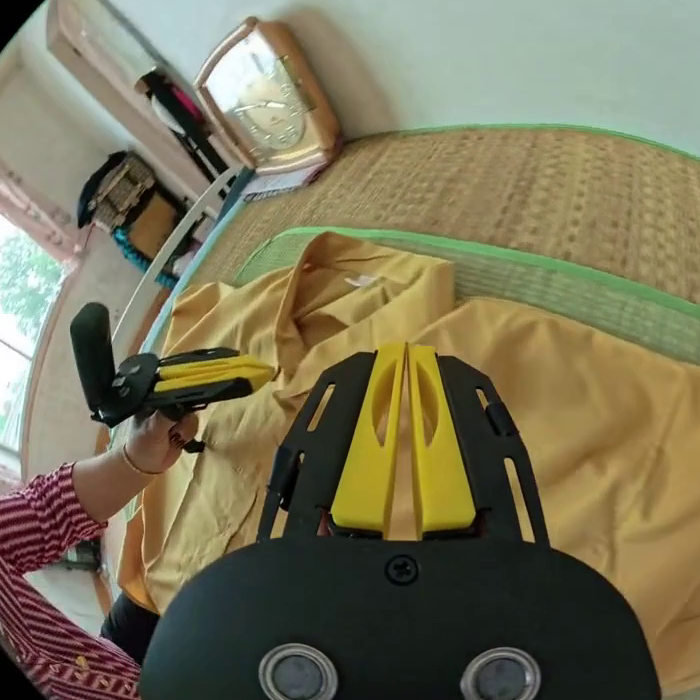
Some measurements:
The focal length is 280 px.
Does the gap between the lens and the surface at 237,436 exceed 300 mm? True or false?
True
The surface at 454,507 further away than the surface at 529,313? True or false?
False
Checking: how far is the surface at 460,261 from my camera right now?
297 mm
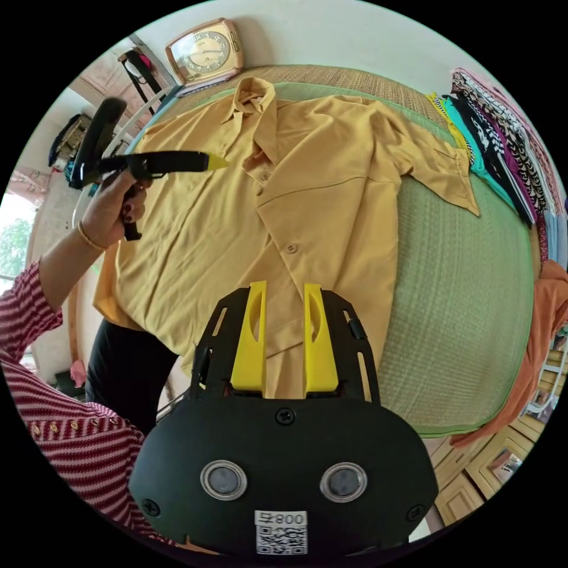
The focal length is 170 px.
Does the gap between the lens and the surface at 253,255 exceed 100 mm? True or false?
True
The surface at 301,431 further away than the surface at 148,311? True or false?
False
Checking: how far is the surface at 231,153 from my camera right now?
292 mm
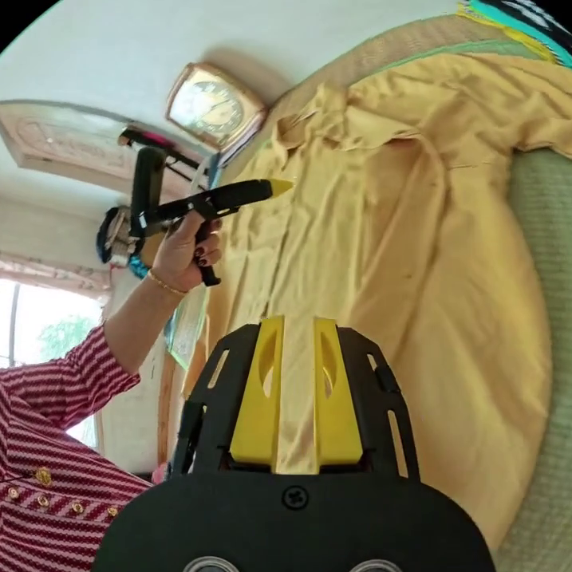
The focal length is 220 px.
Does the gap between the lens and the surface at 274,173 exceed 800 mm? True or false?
False
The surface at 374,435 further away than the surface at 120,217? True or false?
False
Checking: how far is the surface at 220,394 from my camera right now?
72 mm
